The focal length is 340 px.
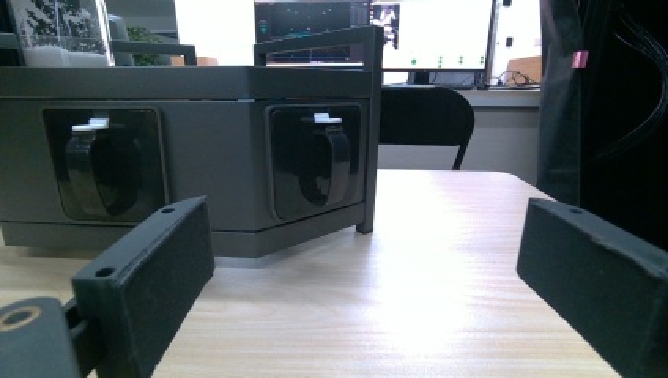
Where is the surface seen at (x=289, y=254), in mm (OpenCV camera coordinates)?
(-28, 42, 221)

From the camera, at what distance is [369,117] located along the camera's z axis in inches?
8.78

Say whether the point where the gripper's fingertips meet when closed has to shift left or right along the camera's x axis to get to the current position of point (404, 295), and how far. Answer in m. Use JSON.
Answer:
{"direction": "right", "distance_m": 0.028}

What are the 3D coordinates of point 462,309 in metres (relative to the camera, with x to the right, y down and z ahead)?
(0.064, 0.060, 0.169)

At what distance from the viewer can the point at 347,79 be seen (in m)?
0.207

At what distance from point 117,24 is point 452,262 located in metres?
2.509

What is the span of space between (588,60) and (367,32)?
4.238 feet

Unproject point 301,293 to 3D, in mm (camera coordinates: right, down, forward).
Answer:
(-17, 55, 180)

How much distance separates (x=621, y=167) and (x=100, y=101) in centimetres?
144.7

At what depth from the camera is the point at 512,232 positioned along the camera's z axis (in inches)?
10.13

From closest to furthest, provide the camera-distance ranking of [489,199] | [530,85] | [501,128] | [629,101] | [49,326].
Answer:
[49,326]
[489,199]
[629,101]
[501,128]
[530,85]

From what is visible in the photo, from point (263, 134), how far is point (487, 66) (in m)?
1.850

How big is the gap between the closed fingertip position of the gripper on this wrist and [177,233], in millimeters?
56

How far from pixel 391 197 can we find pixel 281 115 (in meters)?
0.181

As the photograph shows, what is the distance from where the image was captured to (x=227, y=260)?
0.213 metres

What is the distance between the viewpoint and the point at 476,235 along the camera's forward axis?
9.96 inches

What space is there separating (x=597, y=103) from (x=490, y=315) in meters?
1.363

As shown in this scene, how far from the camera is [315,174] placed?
19.6 centimetres

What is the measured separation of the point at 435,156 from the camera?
3.741 feet

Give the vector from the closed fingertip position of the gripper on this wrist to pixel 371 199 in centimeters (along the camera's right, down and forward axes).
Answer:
(1.8, 0.1, 13.2)

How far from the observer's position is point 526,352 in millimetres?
141

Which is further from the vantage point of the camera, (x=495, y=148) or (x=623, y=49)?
(x=495, y=148)

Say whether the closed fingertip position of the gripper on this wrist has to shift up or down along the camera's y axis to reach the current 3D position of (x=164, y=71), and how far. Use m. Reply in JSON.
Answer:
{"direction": "up", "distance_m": 0.065}

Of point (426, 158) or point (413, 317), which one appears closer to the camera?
point (413, 317)

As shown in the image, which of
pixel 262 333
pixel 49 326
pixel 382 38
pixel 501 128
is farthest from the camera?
pixel 501 128

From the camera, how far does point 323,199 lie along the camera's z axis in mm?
198

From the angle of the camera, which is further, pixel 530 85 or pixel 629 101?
pixel 530 85
